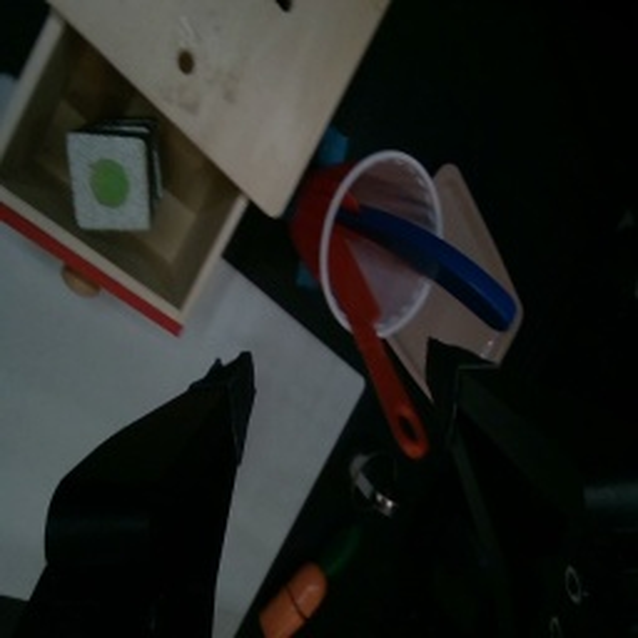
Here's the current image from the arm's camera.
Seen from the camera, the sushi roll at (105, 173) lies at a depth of 8.8 inches.
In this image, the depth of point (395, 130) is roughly 15.5 inches.
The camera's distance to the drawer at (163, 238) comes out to 12.7 inches.
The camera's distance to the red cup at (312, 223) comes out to 11.6 inches.
